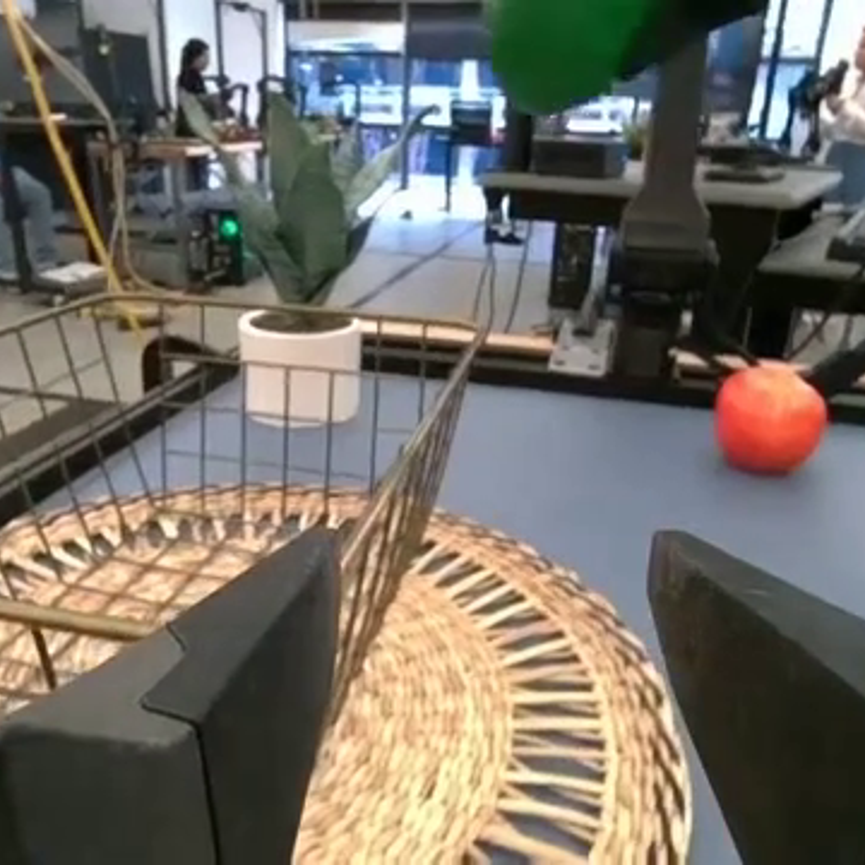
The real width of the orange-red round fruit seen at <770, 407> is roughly 6.9cm.
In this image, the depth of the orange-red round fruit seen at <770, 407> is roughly 52.3cm.
